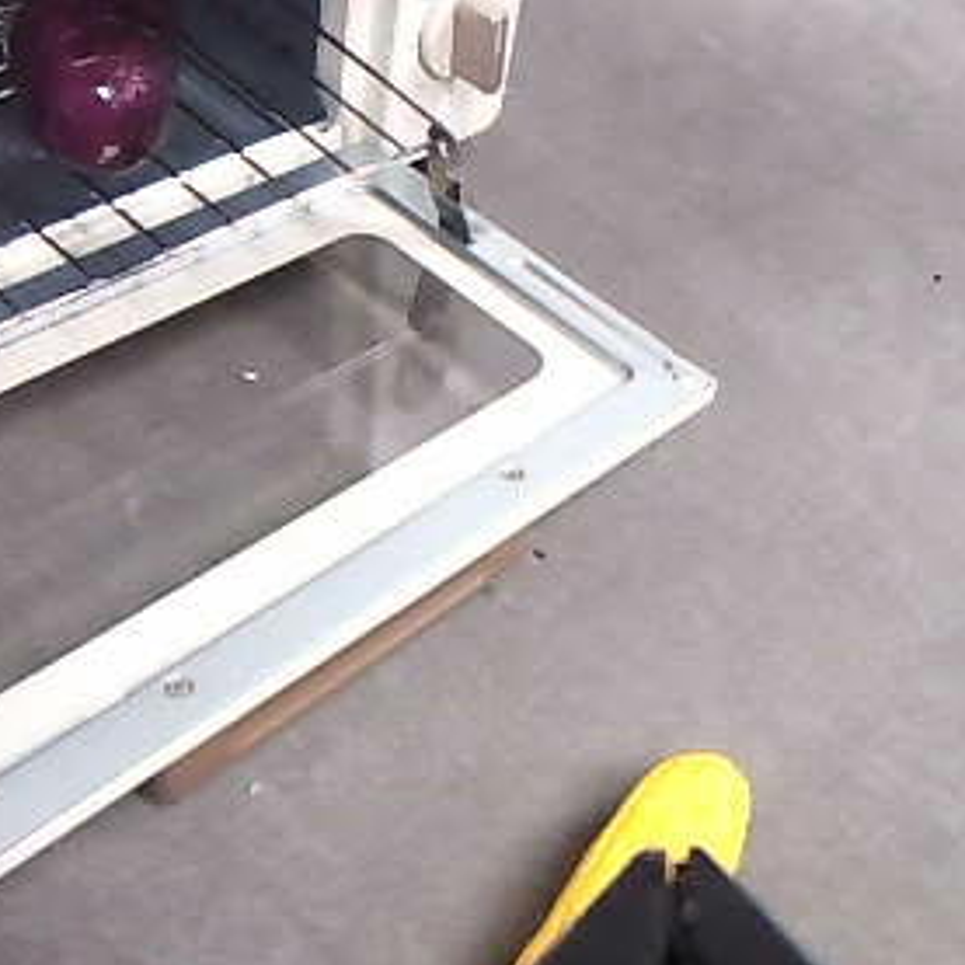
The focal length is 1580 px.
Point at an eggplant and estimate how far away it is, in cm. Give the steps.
Position in the image: (92, 40)
Edge pixels: (23, 8), (173, 13)
Span in the image = sqrt((173 - 23)**2 + (13 - 8)**2) = 150 px
True span ~ 4.1 cm
Depth = focal length * true span / span in the image = 1580 * 4.1 / 150 = 43.2 cm
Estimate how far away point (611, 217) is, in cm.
63.6
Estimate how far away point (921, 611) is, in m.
0.535
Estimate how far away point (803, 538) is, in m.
0.544
